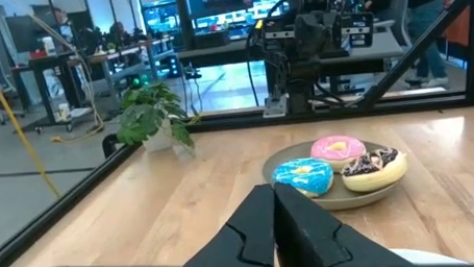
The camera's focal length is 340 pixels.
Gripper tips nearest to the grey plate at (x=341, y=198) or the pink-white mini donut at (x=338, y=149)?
Looks like the grey plate.
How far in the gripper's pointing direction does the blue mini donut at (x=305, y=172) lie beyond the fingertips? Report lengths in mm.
Roughly 317 millimeters.
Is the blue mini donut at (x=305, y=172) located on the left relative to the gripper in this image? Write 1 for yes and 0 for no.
0
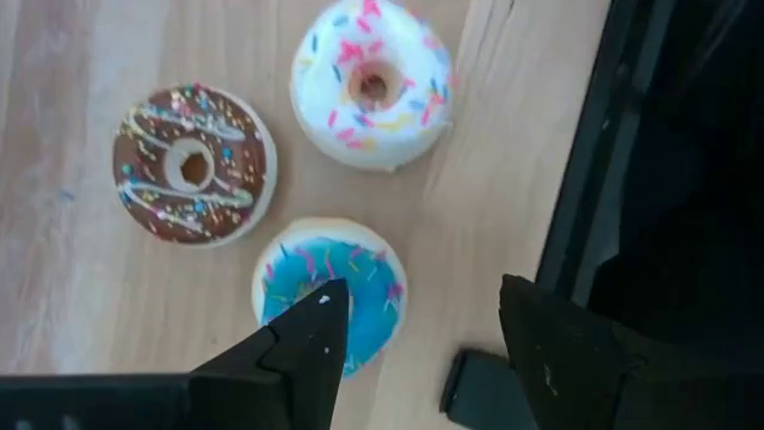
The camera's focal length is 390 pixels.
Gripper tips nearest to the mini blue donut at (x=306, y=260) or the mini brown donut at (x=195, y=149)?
Looks like the mini blue donut.
